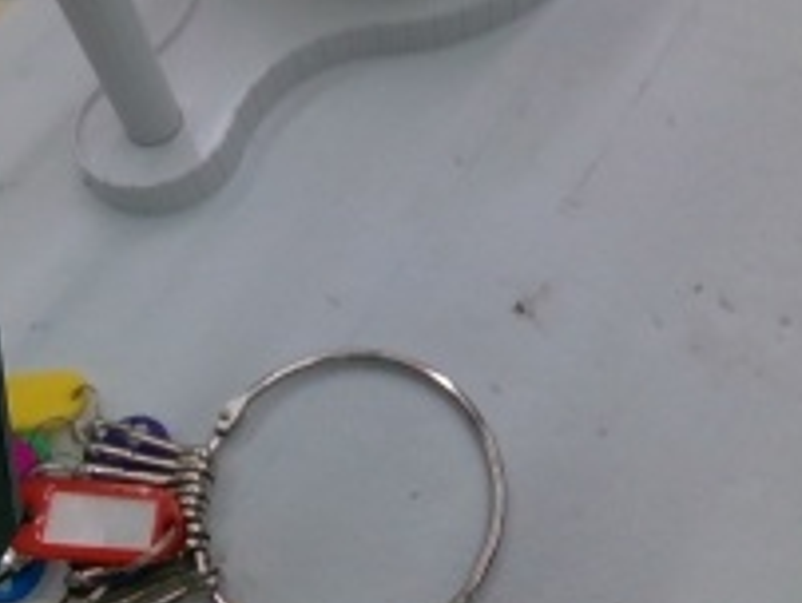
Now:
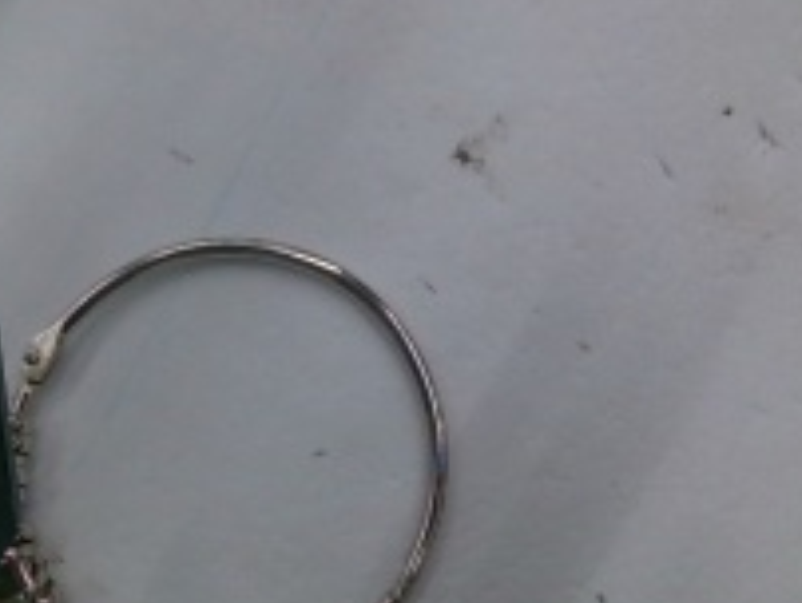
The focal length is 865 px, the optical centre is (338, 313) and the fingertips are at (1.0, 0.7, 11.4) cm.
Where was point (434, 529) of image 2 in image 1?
[496, 550]
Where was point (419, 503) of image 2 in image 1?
[483, 532]
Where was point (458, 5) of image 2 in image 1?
[518, 220]
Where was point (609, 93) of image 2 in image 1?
[618, 274]
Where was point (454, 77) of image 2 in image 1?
[514, 261]
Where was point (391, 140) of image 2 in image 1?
[472, 297]
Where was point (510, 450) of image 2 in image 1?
[549, 500]
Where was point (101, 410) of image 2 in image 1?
[265, 458]
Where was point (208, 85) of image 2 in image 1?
[354, 260]
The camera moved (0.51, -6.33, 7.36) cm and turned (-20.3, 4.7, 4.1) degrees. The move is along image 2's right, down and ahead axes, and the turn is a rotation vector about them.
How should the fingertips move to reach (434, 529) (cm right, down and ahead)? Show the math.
Same point in image 1: (496, 550)
Lens distortion: small
Corrected for the turn = (496, 550) rotated by (20.3, -4.7, -4.1) degrees = (424, 228)
Parallax in y = 228 - 529 = -301 px
Pixels from centre = 228 - 313 = -85 px
Depth = (focal length * move down - pixels from centre * move ahead) / parallax = (865 * (-6.33) - (-85) * 7.36) / (-301) = (-5475.45 - (-625.6)) / (-301) = -4849.85 / (-301) = 16.1 cm
Right of the camera = (x - centre x) * depth / focal length = (434 - 338) * 16.1 / 865 = 1.8 cm
Down from the camera = (y - centre y) * depth / focal length = (529 - 313) * 16.1 / 865 = 4.0 cm
Offset = (right, down, depth) - fingertips = (1.8, 4.0, 16.1) - (1.0, 0.7, 11.4) = (0.8, 3.3, 4.7) cm
Is that point where the fingertips would close? no
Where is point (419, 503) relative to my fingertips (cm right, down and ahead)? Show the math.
Same point in image 1: (483, 532)
Lens distortion: small
Corrected for the turn = (483, 532) rotated by (20.3, -4.7, -4.1) degrees = (412, 212)
Parallax in y = 212 - 503 = -291 px
Pixels from centre = 212 - 313 = -101 px
Depth = (focal length * move down - pixels from centre * move ahead) / parallax = (865 * (-6.33) - (-101) * 7.36) / (-291) = (-5475.45 - (-743.36)) / (-291) = -4732.09 / (-291) = 16.3 cm
Right of the camera = (x - centre x) * depth / focal length = (419 - 338) * 16.3 / 865 = 1.5 cm
Down from the camera = (y - centre y) * depth / focal length = (503 - 313) * 16.3 / 865 = 3.6 cm
Offset = (right, down, depth) - fingertips = (1.5, 3.6, 16.3) - (1.0, 0.7, 11.4) = (0.5, 2.9, 4.9) cm
Is that point where the fingertips would close? no
